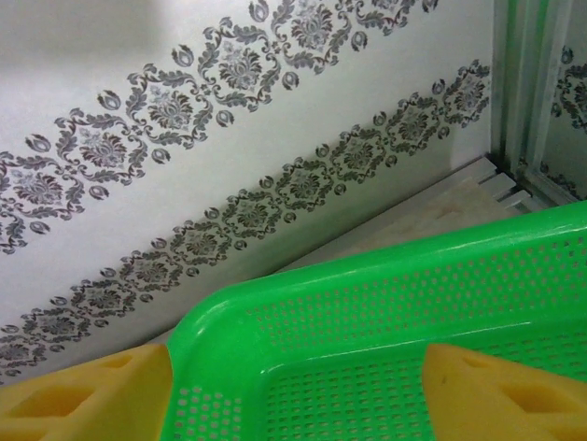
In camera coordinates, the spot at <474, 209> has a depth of 14.1in.
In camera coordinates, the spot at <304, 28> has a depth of 10.3in.
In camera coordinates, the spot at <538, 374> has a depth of 2.8in.
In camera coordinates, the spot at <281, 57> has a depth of 10.7in.
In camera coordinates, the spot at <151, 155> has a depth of 11.4in.
